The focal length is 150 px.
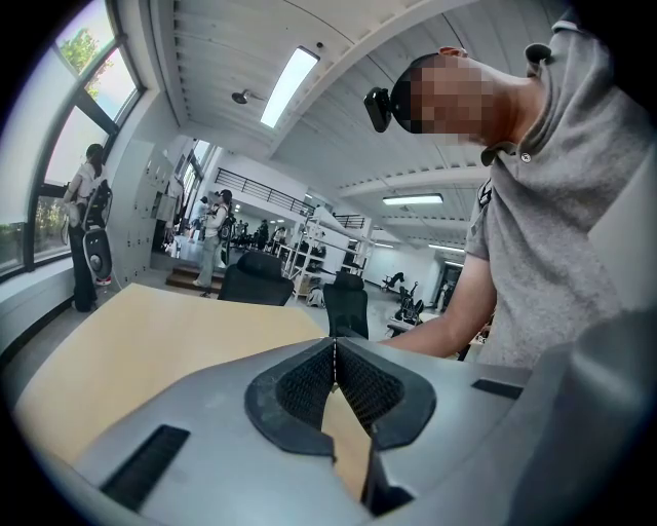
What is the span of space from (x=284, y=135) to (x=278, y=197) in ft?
10.79

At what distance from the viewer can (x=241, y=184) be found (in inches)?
175.22

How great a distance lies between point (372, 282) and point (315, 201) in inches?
135.56

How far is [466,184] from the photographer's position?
1875 millimetres

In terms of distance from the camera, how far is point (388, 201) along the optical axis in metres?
2.90

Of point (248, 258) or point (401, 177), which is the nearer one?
point (248, 258)

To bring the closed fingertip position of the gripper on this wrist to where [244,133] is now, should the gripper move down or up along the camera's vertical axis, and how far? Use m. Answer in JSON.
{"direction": "up", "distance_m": 2.488}

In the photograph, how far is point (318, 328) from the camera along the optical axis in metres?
0.83

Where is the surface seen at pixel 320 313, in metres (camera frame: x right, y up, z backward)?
(-0.212, -0.997, -2.935)

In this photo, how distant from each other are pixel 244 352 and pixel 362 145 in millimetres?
2739

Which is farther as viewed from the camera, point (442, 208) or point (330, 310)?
point (442, 208)

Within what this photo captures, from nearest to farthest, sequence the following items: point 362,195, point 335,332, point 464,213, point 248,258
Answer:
point 248,258, point 335,332, point 464,213, point 362,195

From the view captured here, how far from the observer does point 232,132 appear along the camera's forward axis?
6.928ft

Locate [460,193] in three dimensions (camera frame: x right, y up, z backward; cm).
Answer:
(229.6, 123.5, -217.2)

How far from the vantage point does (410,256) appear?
14.861 feet

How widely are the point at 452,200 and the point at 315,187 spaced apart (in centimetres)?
305.5

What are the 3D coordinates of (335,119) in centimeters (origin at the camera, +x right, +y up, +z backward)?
(4.6, 190.9, -163.9)

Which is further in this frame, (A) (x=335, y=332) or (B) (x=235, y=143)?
(B) (x=235, y=143)

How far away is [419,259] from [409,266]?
1.264 feet

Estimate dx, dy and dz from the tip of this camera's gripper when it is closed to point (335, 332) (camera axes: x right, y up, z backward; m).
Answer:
(0.021, -0.520, -1.104)

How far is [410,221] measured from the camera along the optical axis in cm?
401.1

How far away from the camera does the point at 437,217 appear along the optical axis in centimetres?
338.7

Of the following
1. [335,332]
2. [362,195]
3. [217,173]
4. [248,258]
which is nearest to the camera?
[248,258]

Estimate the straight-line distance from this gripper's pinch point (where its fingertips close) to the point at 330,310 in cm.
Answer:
125.3

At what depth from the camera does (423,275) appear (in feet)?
13.86

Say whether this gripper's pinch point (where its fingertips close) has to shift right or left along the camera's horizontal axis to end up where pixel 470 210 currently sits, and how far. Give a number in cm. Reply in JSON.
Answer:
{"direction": "right", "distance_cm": 283.6}

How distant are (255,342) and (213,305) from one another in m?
0.33
